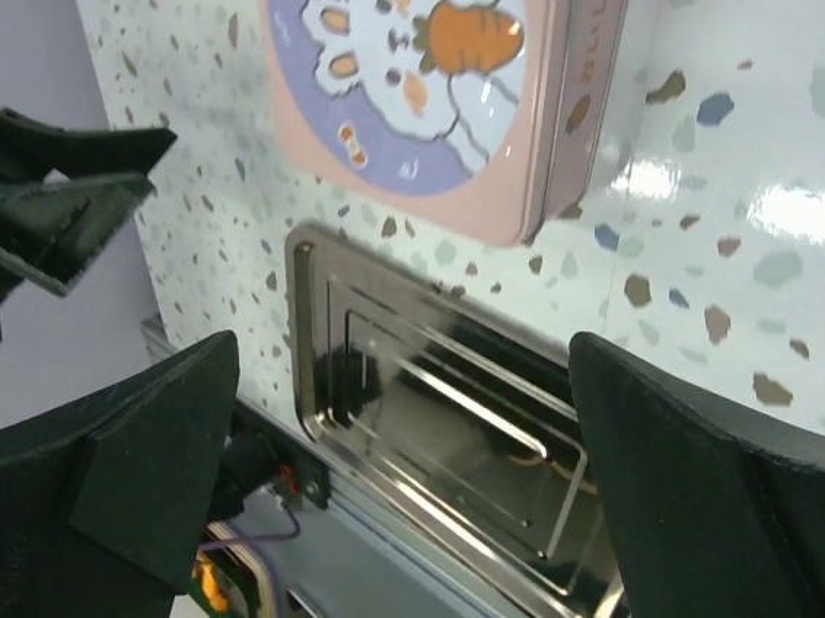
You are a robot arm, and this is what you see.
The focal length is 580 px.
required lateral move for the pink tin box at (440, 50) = right
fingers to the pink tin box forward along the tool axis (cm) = 15
